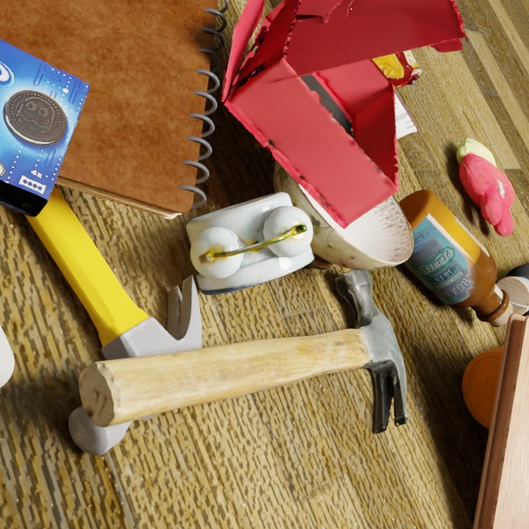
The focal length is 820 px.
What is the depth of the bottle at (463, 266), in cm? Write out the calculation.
Opposite edges: (400, 203), (508, 319)
Physical size ≈ 15.5 cm
Size in the image = √((508 - 400)² + (319 - 203)²) = 158 px
Distance = focal length × physical size / size in the image = 820 × 15.5 / 158 = 80.4 cm
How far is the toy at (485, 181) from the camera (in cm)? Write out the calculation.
Opposite edges: (459, 144), (513, 229)
Physical size ≈ 12.0 cm
Size in the image = √((513 - 459)² + (229 - 144)²) = 101 px
Distance = focal length × physical size / size in the image = 820 × 12.0 / 101 = 97.4 cm
